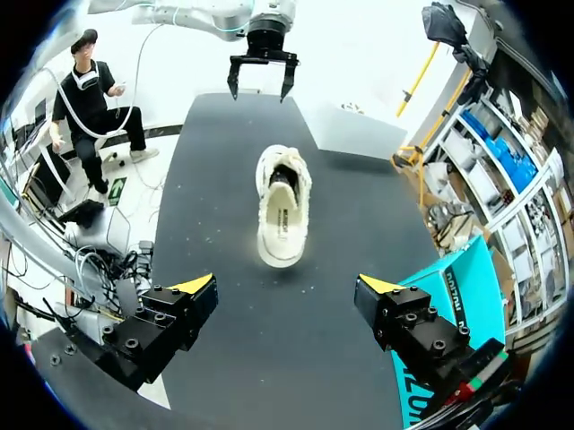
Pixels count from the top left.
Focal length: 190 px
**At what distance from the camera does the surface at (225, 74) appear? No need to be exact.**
Somewhere near 115 centimeters.

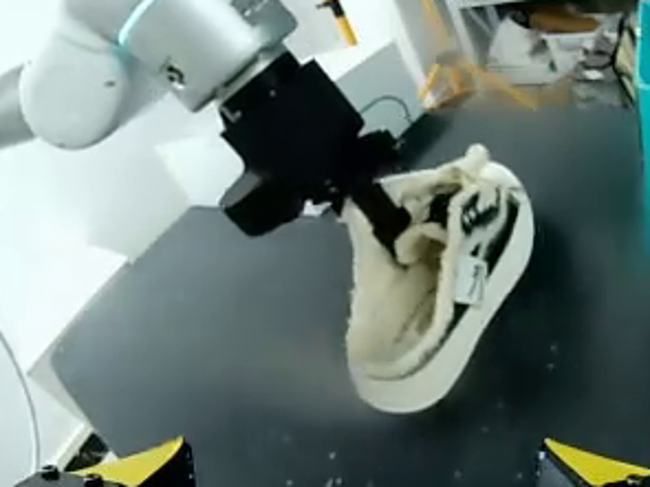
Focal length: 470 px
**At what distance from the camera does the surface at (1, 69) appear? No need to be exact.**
Somewhere near 125 centimeters.

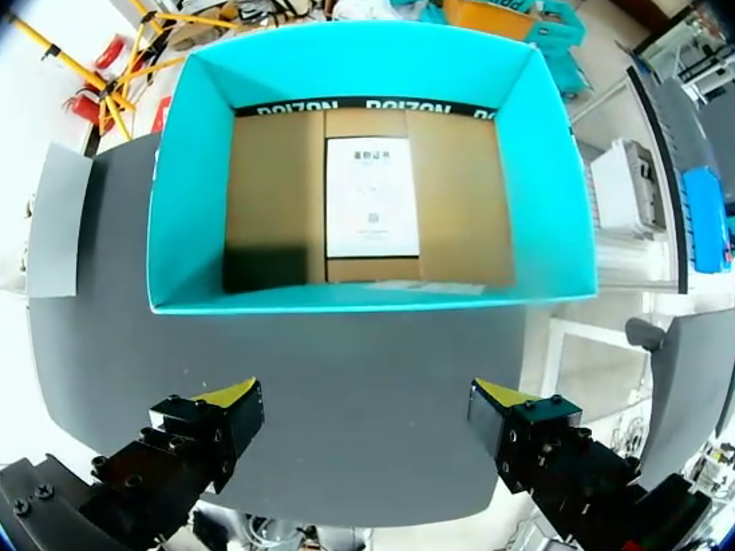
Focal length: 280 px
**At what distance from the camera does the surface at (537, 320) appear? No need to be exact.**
Somewhere near 56 centimeters.

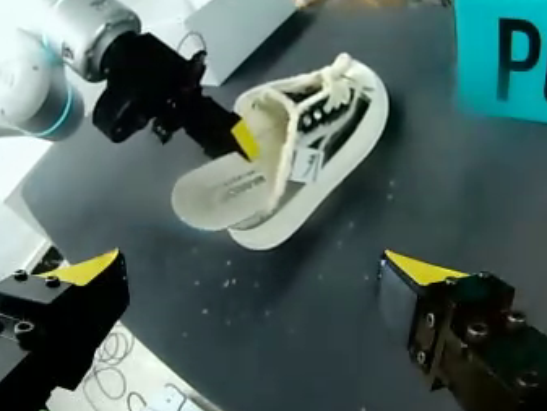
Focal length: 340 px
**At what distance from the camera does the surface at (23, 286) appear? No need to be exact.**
Somewhere near 7 centimeters.

